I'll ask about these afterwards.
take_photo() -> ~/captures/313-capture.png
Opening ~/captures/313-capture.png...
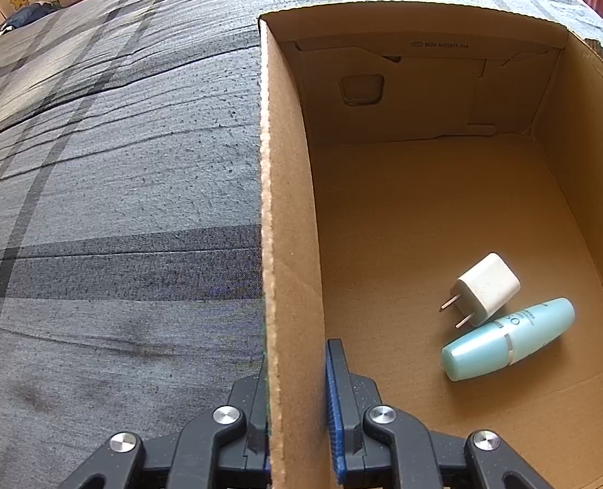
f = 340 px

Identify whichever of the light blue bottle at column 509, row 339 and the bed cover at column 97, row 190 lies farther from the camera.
bed cover

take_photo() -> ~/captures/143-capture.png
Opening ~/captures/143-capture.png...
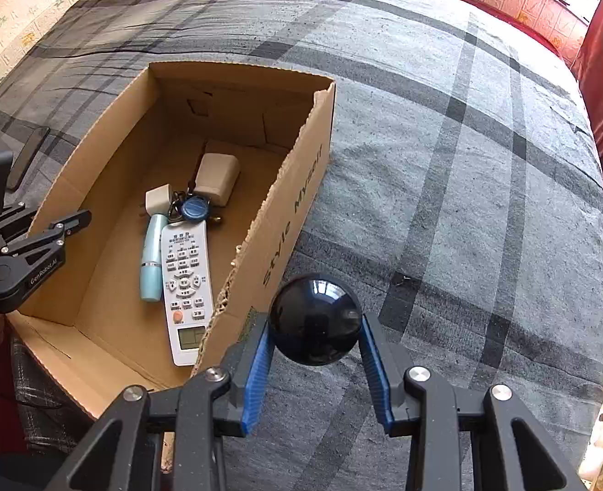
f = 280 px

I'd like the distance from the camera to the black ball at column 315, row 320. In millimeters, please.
100

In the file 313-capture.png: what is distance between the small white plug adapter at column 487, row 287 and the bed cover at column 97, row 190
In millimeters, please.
313

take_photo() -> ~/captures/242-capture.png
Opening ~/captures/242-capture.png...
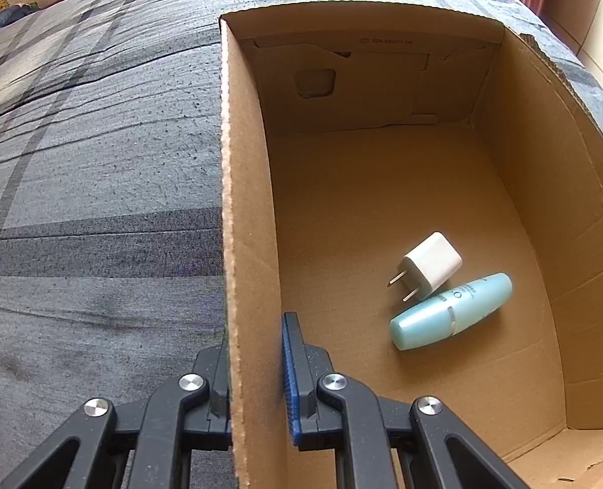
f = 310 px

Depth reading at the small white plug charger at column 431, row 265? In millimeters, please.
171

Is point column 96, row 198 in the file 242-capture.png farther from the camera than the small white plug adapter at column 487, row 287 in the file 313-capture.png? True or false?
True

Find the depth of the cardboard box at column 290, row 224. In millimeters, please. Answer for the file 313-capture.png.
105

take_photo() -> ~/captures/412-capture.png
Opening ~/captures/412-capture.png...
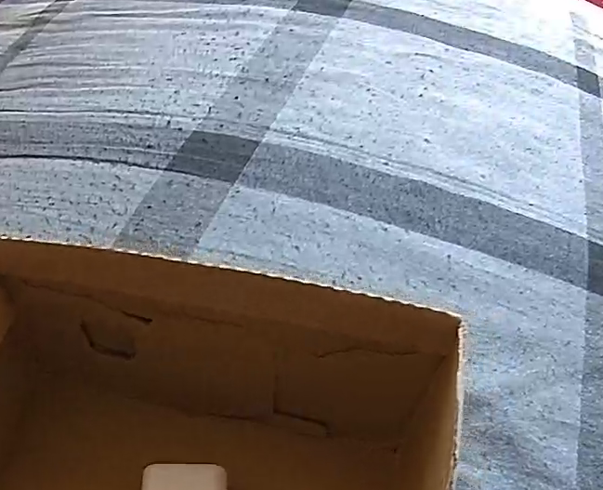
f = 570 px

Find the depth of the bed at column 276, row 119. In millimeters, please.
478

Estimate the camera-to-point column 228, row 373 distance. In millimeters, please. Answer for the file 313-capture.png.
178

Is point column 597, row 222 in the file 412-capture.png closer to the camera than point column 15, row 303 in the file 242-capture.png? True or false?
False

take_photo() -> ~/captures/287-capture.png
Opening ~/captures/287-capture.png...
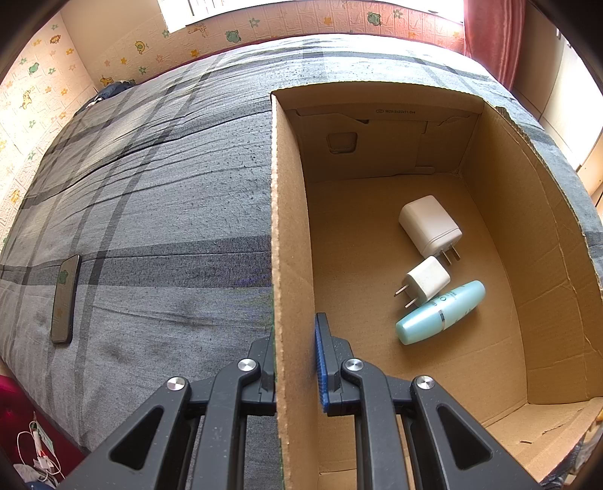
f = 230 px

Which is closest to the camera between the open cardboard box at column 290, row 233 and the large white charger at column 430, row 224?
open cardboard box

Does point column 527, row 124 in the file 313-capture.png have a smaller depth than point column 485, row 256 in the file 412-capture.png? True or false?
True

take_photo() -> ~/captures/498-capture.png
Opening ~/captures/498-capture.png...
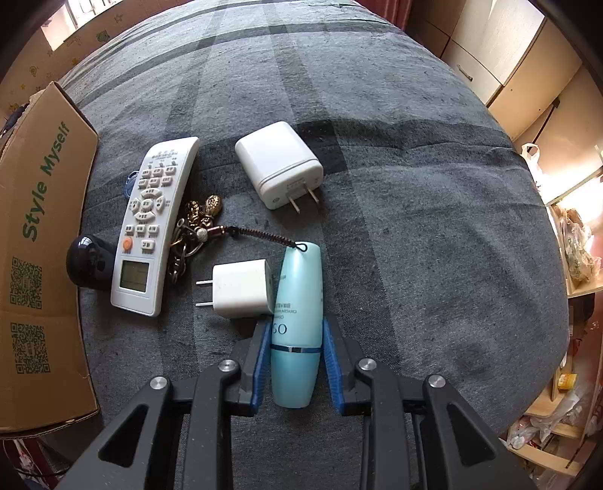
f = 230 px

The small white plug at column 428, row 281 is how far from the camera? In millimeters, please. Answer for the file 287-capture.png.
158

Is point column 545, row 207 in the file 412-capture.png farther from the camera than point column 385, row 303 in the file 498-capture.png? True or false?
True

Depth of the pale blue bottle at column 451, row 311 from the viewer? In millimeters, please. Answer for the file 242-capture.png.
159

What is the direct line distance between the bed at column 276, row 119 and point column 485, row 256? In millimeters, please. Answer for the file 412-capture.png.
203

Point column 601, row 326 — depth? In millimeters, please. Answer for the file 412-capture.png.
366

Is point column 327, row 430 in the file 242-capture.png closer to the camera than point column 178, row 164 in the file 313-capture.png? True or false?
True

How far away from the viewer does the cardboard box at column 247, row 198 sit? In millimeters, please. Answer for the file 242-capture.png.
105

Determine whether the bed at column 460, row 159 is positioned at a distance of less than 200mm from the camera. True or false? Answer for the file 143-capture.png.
False

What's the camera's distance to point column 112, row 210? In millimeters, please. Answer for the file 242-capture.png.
219

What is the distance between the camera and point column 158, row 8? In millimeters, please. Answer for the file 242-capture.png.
393

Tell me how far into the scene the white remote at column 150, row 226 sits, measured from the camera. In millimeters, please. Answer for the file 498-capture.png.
128

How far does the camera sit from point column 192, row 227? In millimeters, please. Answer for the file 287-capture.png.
246

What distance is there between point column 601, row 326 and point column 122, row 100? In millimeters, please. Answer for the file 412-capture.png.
431

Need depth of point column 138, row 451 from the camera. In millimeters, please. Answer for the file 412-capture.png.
280

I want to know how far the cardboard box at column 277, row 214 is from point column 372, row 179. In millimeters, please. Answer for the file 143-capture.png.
160

